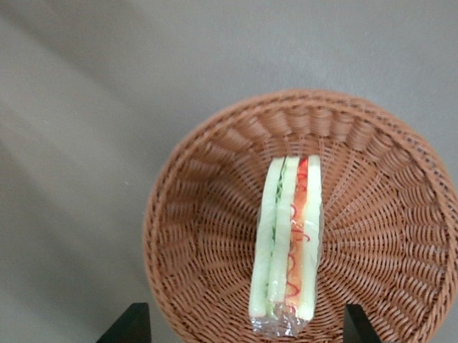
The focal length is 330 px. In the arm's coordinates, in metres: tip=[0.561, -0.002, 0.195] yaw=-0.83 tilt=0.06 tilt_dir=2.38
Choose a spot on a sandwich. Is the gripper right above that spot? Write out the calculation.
Sandwich: at (287, 240)
Spot straight below the gripper: (264, 253)
Error right in the picture: about 0.017 m
Error up in the picture: about 0.009 m
Picture right, in the arm's axes = (cos(yaw), sin(yaw)) = (cos(-0.83), sin(-0.83)) = (0.675, -0.738)
Picture up, in the arm's axes = (-sin(yaw), cos(yaw)) = (0.738, 0.675)
Move = error right * picture right + error up * picture up = 0.017 * (0.675, -0.738) + 0.009 * (0.738, 0.675) = (0.018, -0.006) m
Goal = tip + move = (0.561, -0.002) + (0.018, -0.006) = (0.579, -0.008) m
Length of the move = sqrt(0.018^2 + (-0.006)^2) = 0.019 m
Lined up (within 0.02 m)? 0.019 < 0.02, so yes
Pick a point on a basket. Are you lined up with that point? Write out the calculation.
Basket: at (203, 190)
Spot straight below the gripper: (264, 253)
Error right in the picture: about -0.068 m
Error up in the picture: about 0.037 m
Picture right, in the arm's axes = (cos(yaw), sin(yaw)) = (cos(-0.83), sin(-0.83)) = (0.675, -0.738)
Picture up, in the arm's axes = (-sin(yaw), cos(yaw)) = (0.738, 0.675)
Move = error right * picture right + error up * picture up = -0.068 * (0.675, -0.738) + 0.037 * (0.738, 0.675) = (-0.019, 0.075) m
Goal = tip + move = (0.561, -0.002) + (-0.019, 0.075) = (0.542, 0.073) m
Length of the move = sqrt((-0.019)^2 + 0.075^2) = 0.077 m
Lined up (within 0.02 m)? 0.077 >= 0.02, so no
